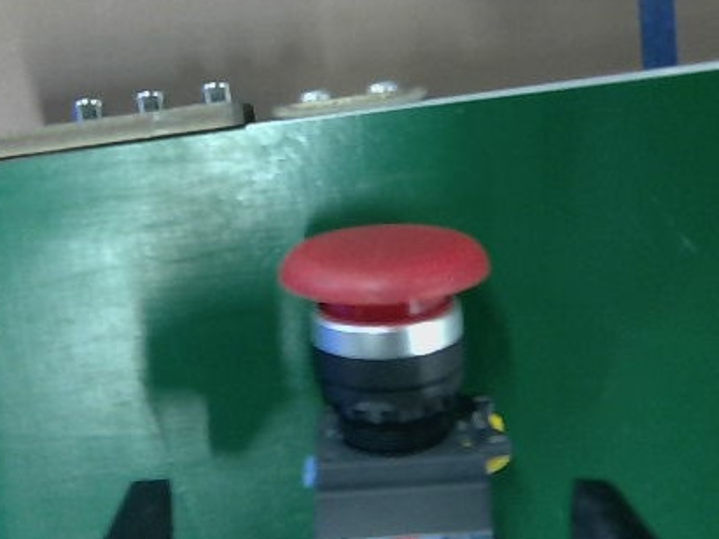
Let me know the depth of the red mushroom-capped push-button near (380, 272). Use m. The estimated depth of the red mushroom-capped push-button near (380, 272) from the camera is 0.156 m.
For alignment with the red mushroom-capped push-button near (380, 272), how should the TCP move across and up or down in its own frame? Use m. In the wrist camera view, aligning the jaws with the red mushroom-capped push-button near (380, 272) takes a move of 0.000 m left and 0.047 m up.
